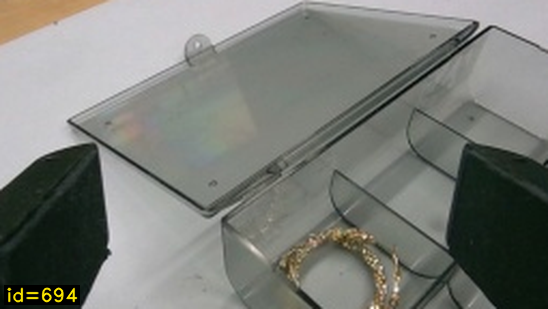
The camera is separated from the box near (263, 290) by 16cm.
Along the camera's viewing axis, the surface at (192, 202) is 17cm out.
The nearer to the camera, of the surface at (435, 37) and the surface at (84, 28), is the surface at (435, 37).
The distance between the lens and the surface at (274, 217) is 19cm.
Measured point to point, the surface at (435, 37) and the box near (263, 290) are 17cm apart.
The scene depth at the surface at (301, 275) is 19cm.
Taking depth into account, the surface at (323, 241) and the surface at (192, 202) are 7cm apart.
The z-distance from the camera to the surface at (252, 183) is 17cm.
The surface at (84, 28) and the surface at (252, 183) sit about 21cm from each other.
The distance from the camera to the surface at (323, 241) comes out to 20cm.
